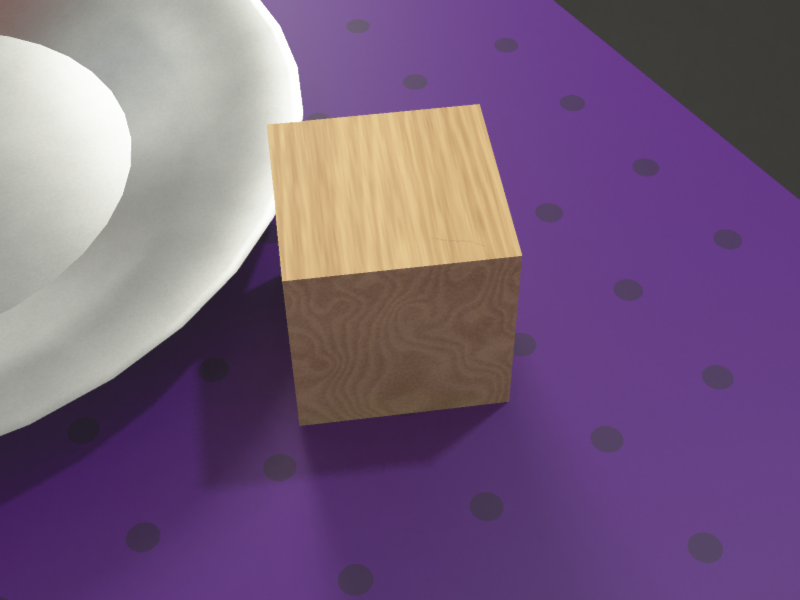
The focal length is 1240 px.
Operator: Estimate the distance between the camera and the block at pixel (395, 263). Answer in meters. No need to be exact.
Robot: 0.27 m
Operator: What's the range from the camera to point (791, 67) (meters)? No need to be exact.
Robot: 1.55 m
Operator: How far from the camera would you say point (763, 41) is (meters)? No need to be exact.
Robot: 1.59 m
